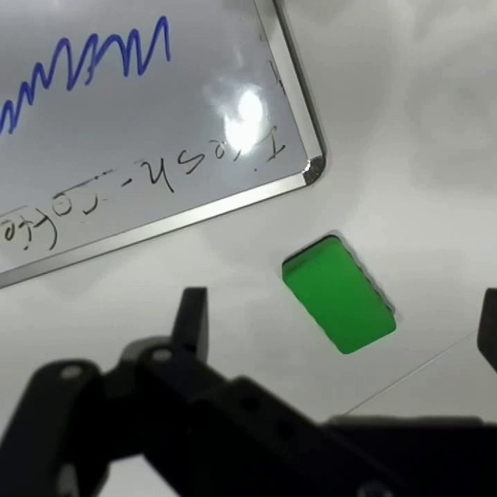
Planning a pinch grasp: is the green eraser narrower than the 3.8 centimetres finger gap? True or false?

False

